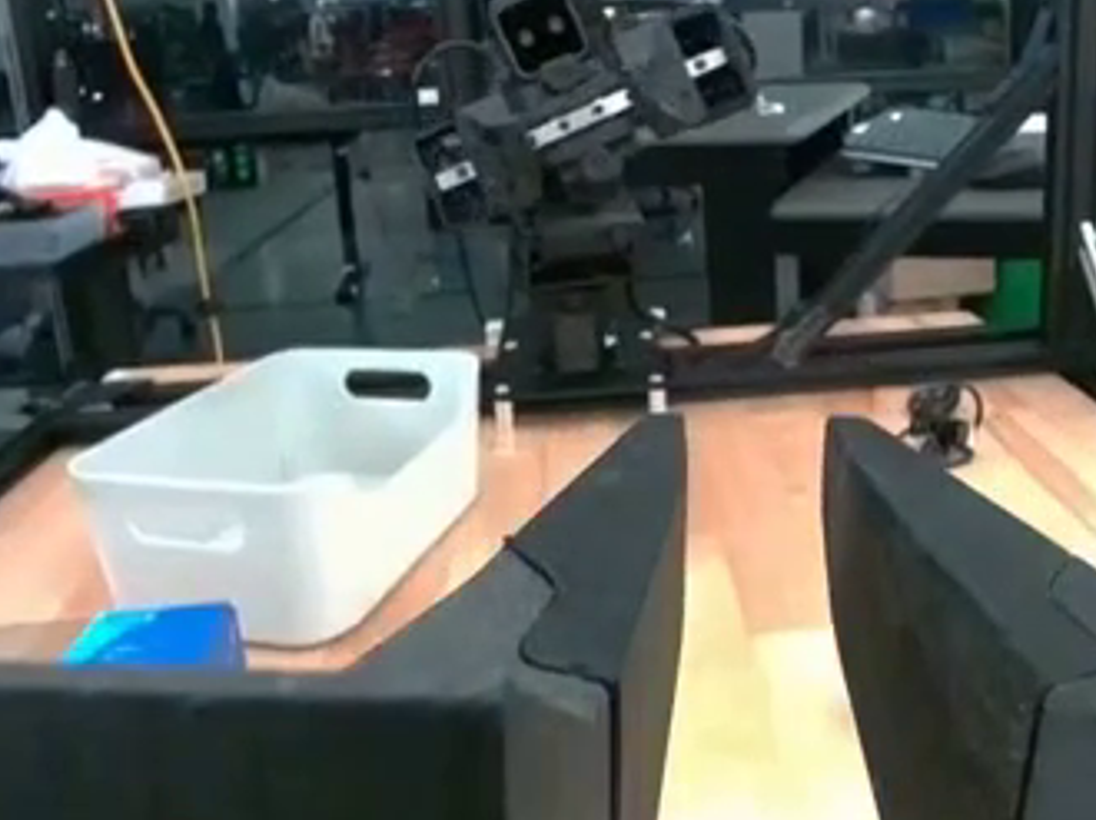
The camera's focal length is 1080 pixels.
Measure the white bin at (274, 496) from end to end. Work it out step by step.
True span: about 19.6 cm
Edge pixels: (84, 497), (473, 497)
Apparent span = 473 - 84 = 389 px
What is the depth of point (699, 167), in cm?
122.2
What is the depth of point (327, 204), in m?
3.50
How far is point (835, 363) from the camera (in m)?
0.81
